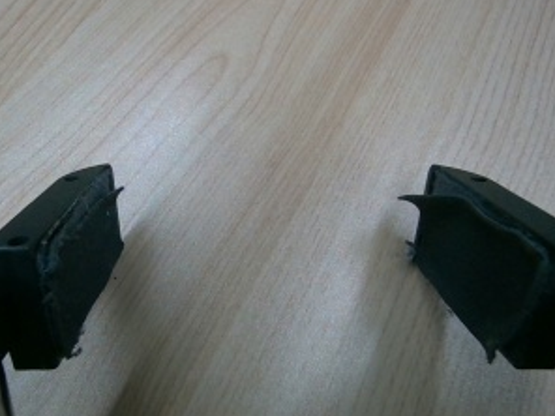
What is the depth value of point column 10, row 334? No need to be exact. 6 centimeters
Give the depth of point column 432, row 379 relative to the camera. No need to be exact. 10 centimeters
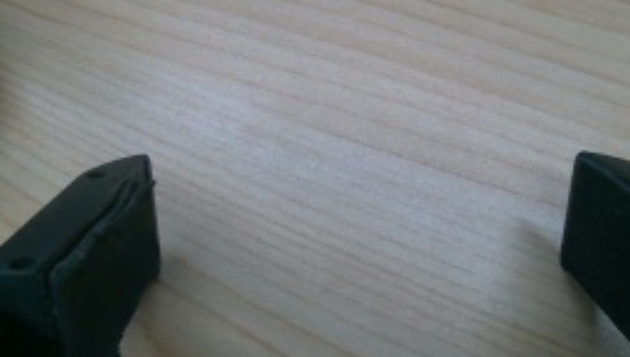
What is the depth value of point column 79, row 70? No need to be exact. 12 centimeters
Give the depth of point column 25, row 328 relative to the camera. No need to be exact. 6 centimeters
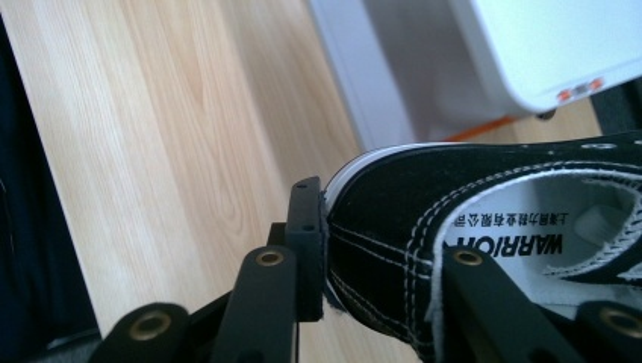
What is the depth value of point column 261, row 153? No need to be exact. 30 centimeters
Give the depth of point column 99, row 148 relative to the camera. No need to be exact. 26 centimeters
